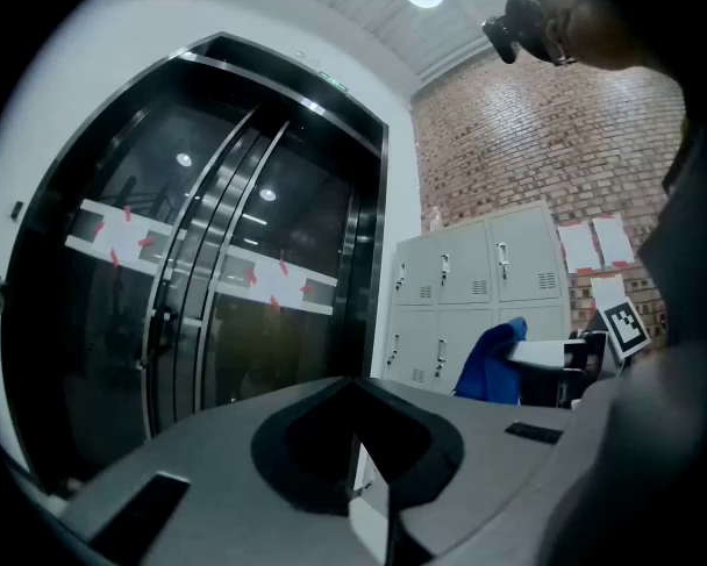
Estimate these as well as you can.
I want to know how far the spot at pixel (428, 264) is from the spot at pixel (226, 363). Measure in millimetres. ~1163 mm
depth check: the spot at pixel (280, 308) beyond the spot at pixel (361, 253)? no
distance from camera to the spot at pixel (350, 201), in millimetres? ~1295 mm
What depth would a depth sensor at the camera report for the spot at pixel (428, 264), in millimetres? ~951 mm
